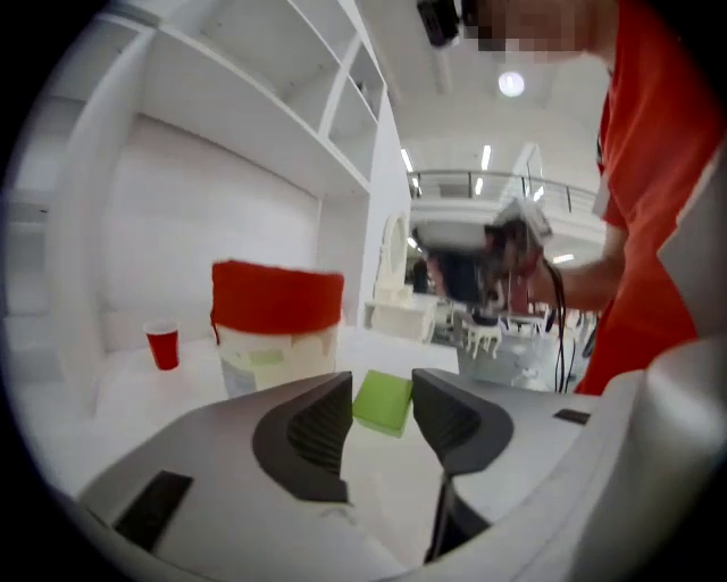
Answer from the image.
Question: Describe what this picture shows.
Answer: A fisheye view from a gripper shows a small green block between its fingers, with a white shelf unit, a small red cup and a container with a red cloth-like rim on the left, and a person in a red-orange shirt on the right.

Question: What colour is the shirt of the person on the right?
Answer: Red-orange

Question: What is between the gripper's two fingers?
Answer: A small green block

Question: Camera distance of pixel 219,258 (mm)? Format: JSON
Answer: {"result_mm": 357}

Question: quick q: pixel 360,191 farther from cam than pixel 323,348? Format: JSON
Answer: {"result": true}

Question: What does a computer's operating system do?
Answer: It manages the computer's hardware and lets other programs run.

Question: Would you say pixel 340,169 or pixel 216,250 is farther from the camera? Format: JSON
Answer: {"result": "pixel 340,169"}

Question: Which sits closer to the camera, pixel 249,151 or the green block near 381,404, in this frame? Format: JSON
Answer: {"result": "green block near 381,404"}

